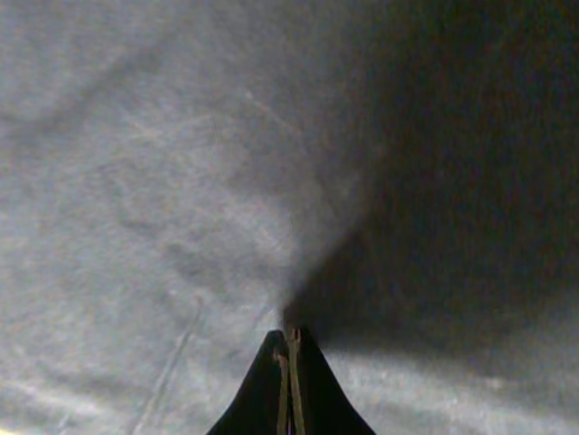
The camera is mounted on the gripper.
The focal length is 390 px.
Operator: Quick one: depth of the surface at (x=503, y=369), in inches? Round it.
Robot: 4 inches.
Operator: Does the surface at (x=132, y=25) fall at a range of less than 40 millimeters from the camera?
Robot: Nope.
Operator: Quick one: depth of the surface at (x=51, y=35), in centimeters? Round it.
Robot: 11 centimeters.
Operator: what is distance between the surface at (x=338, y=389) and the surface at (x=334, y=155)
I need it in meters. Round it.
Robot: 0.05 meters.
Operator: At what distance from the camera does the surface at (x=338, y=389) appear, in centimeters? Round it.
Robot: 6 centimeters.
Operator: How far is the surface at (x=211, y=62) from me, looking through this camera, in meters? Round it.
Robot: 0.09 meters.
